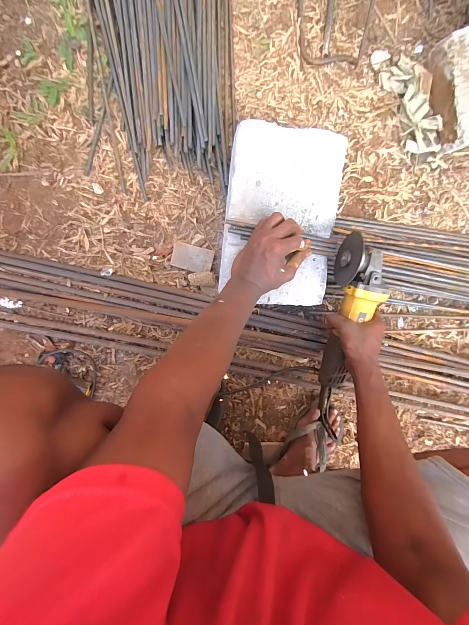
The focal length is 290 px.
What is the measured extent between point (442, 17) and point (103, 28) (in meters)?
0.694

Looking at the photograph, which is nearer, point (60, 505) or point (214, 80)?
point (60, 505)

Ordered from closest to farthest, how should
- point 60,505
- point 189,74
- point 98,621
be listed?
point 98,621 → point 60,505 → point 189,74

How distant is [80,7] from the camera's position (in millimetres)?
543

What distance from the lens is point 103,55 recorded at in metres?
0.553

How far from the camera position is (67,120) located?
563 millimetres

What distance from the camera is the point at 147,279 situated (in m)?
0.604

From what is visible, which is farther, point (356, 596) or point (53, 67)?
point (53, 67)

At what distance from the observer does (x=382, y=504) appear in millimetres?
366

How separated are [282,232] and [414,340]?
455mm

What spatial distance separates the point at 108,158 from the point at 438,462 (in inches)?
29.53

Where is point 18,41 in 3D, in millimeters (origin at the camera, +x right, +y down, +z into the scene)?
(-398, -501, 545)

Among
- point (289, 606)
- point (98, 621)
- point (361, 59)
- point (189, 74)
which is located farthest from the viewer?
point (361, 59)

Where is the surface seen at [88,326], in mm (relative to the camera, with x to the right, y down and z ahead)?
(-300, 28, 605)

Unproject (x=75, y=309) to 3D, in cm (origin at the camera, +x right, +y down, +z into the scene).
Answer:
(-32.3, -0.6, 59.8)

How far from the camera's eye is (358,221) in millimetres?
644

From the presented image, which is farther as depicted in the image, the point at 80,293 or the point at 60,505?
the point at 80,293

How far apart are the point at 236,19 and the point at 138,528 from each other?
81.0cm

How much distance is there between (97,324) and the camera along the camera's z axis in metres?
0.608

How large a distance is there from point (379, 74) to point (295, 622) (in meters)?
0.882

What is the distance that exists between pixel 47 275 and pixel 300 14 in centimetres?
72.1

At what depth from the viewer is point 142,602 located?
0.148 m

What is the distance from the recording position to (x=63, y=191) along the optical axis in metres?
0.572
